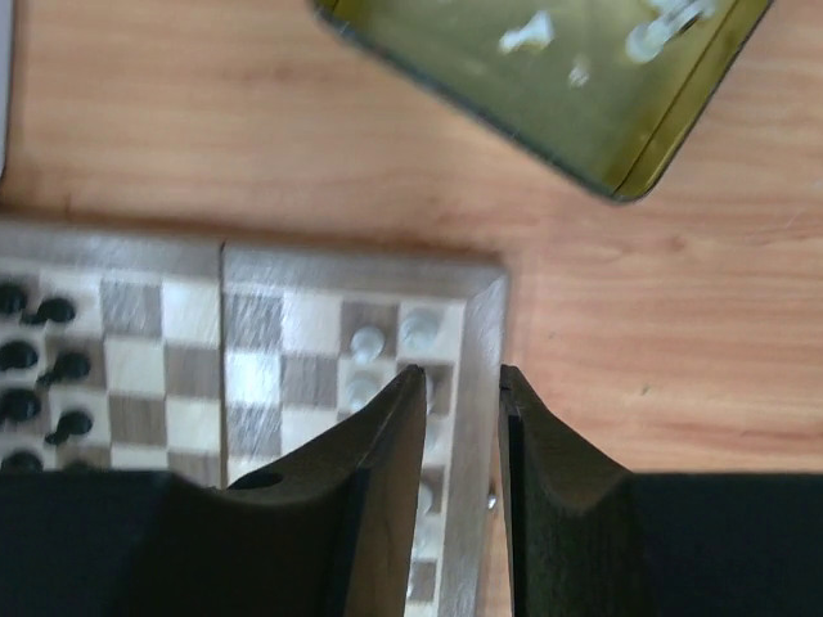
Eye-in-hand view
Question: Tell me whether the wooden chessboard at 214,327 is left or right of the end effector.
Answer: left

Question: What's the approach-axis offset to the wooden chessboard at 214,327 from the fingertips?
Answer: 3.6 in

